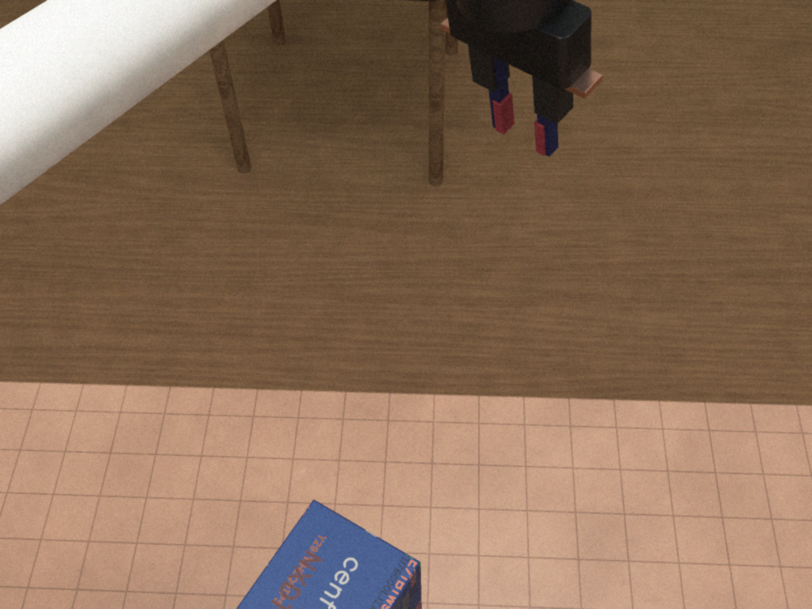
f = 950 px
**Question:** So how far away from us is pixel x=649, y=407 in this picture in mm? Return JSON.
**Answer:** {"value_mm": 674}

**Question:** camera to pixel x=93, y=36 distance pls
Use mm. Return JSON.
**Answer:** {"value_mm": 305}

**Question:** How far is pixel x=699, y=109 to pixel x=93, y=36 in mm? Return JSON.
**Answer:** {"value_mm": 1823}

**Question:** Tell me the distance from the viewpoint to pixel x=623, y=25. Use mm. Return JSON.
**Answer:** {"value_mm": 2111}

